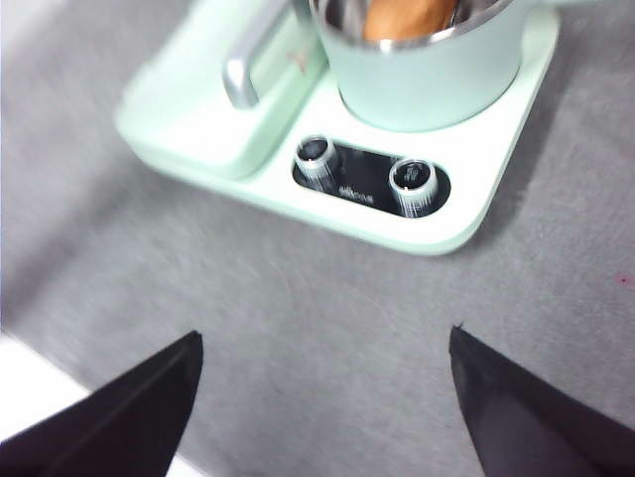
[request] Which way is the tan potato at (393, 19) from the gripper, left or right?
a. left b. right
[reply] b.
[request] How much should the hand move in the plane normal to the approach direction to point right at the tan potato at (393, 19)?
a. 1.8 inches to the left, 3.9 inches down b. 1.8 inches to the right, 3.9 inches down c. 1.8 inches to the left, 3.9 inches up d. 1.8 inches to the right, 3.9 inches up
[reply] d.
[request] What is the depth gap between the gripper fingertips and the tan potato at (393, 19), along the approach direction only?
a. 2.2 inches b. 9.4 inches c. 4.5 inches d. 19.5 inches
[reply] b.
